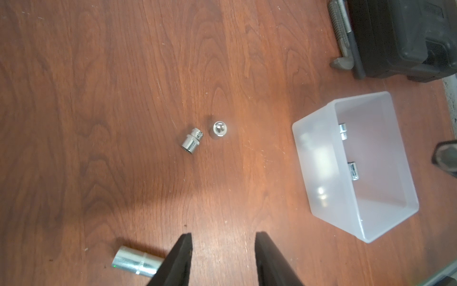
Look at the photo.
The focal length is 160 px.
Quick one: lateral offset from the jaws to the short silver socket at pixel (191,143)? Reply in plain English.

3.7 centimeters left to line up with the short silver socket at pixel (191,143).

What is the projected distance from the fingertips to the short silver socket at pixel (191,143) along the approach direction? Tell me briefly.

Around 9.6 centimeters forward.

